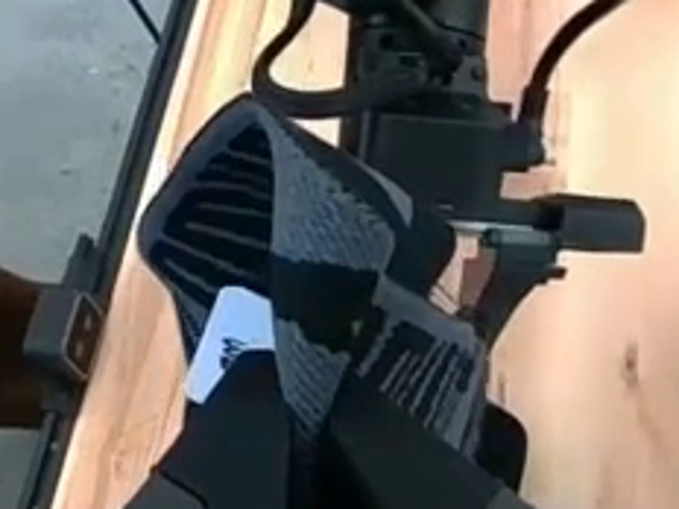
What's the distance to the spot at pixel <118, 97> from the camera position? approximately 1576 millimeters
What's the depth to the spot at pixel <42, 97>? approximately 1585 millimeters
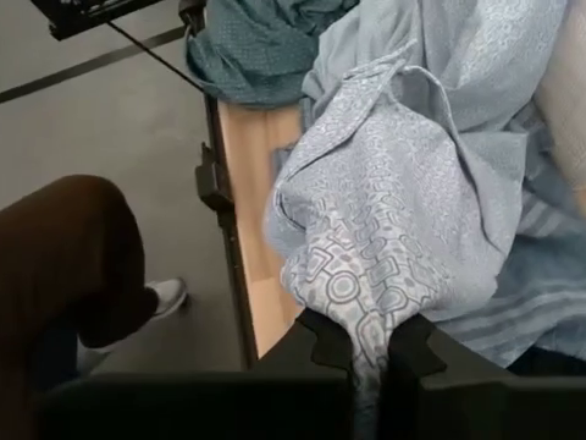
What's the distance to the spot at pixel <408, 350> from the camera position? approximately 65 millimeters
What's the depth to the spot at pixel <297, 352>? approximately 63 millimeters
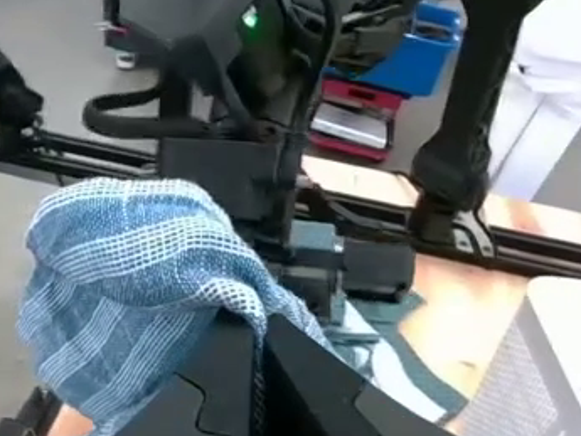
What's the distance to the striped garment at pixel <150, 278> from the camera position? approximately 102 millimeters
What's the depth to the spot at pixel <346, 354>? approximately 563 millimeters
